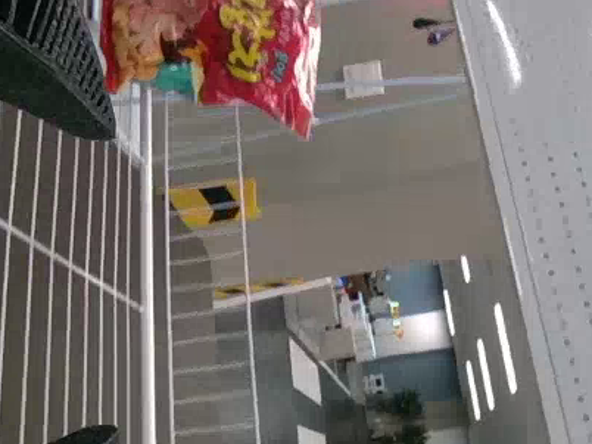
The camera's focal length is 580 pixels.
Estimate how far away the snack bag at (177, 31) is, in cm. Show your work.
Physical span ≈ 20.2 cm
Edge pixels: (103, 14), (315, 64)
Span in pixels = √((315 - 103)² + (64 - 14)²) = 218 px
Depth = focal length · physical span / span in pixels = 580 · 20.2 / 218 = 53.7 cm
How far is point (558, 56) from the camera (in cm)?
58.8
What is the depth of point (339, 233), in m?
2.015
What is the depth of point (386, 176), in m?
1.701
